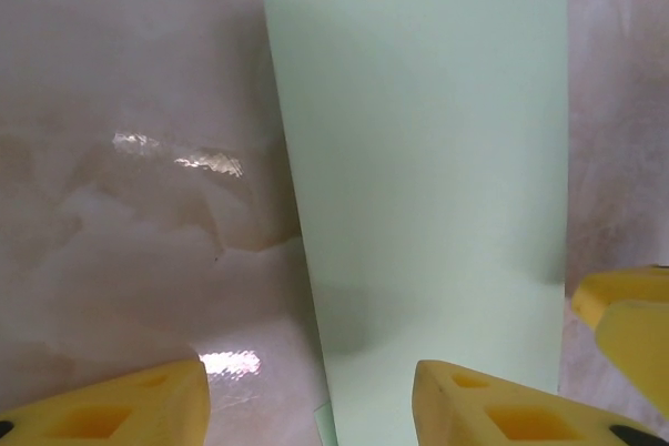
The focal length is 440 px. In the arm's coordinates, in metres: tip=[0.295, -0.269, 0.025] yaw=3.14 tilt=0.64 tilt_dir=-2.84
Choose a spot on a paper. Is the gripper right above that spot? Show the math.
Paper: at (425, 206)
Where the gripper would land: (280, 353)
Offset right in the image ≈ 0.037 m
Offset up in the image ≈ 0.032 m
Image right, in the arm's axes = (cos(yaw), sin(yaw)) = (cos(3.14), sin(3.14)) = (-1.000, 0.002)
Image up, in the arm's axes = (-sin(yaw), cos(yaw)) = (-0.002, -1.000)
Move = offset right × image right + offset up × image up = 0.037 × (-1.000, 0.002) + 0.032 × (-0.002, -1.000) = (-0.037, -0.032) m
Target = tip + move = (0.295, -0.269) + (-0.037, -0.032) = (0.258, -0.301) m
Distance to move = √((-0.037)² + (-0.032)²) = 0.049 m
Lined up (within 0.02 m)? 0.049 ≥ 0.02, so no
